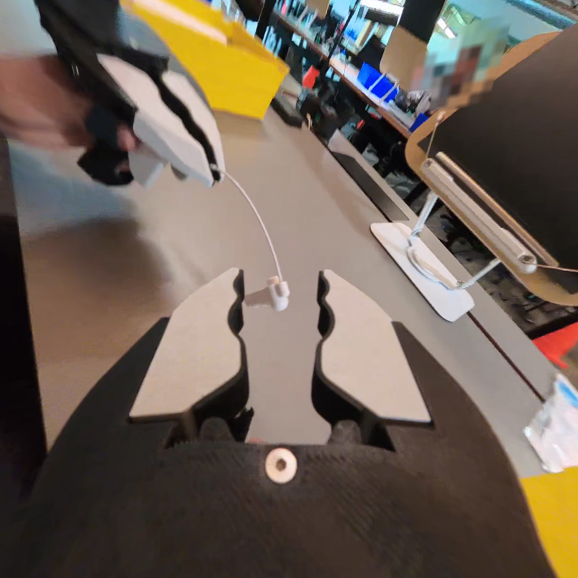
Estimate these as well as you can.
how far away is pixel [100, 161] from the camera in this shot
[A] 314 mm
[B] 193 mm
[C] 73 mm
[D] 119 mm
B
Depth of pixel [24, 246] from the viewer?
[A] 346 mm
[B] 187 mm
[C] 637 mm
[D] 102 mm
B
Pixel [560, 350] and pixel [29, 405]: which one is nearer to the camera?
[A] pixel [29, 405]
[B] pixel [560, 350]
A
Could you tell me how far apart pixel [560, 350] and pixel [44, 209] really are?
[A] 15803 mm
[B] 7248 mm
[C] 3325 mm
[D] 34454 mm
C
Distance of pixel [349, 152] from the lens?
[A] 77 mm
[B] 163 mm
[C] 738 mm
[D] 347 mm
C
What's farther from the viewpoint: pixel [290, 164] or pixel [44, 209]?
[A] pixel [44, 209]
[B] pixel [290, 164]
B
